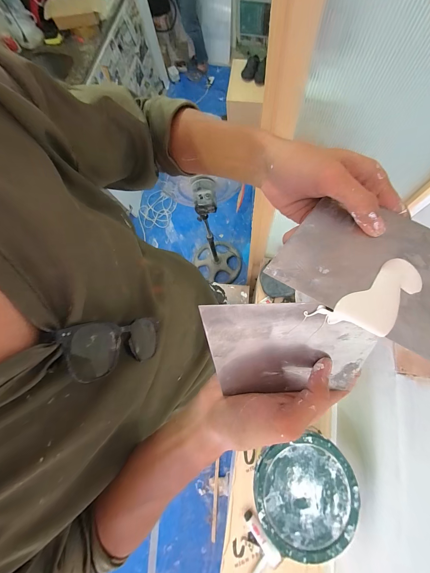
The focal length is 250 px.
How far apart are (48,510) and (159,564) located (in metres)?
2.313

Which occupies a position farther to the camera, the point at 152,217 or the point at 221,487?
the point at 152,217

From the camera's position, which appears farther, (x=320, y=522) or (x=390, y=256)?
(x=320, y=522)

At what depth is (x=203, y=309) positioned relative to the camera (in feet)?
0.538

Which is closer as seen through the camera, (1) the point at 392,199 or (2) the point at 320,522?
(1) the point at 392,199

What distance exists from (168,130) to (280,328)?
0.909 ft

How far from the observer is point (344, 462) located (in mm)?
759

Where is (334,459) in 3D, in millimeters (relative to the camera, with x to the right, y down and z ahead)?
(378, 529, 765)

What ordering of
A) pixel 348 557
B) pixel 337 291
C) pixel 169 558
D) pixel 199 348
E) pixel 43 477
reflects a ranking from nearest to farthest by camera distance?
pixel 337 291
pixel 43 477
pixel 199 348
pixel 348 557
pixel 169 558

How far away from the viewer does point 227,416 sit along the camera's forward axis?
0.200 meters

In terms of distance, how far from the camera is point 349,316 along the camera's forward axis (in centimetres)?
16.1

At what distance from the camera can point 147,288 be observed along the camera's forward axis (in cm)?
30.9

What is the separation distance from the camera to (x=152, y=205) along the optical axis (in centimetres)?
248.1

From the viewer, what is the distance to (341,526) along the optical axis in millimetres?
724

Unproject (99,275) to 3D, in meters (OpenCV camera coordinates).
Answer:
(-0.095, -0.012, 0.220)

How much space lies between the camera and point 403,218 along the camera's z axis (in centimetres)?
17.8

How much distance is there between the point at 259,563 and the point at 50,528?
1.228 metres

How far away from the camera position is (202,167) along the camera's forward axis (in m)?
0.302

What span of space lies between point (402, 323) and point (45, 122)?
307 millimetres

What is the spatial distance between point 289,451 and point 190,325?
2.139ft

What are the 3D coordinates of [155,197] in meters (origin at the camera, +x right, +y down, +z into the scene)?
(-0.567, -0.914, 2.460)

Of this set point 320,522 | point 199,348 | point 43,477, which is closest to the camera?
point 43,477

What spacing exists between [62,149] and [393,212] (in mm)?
283
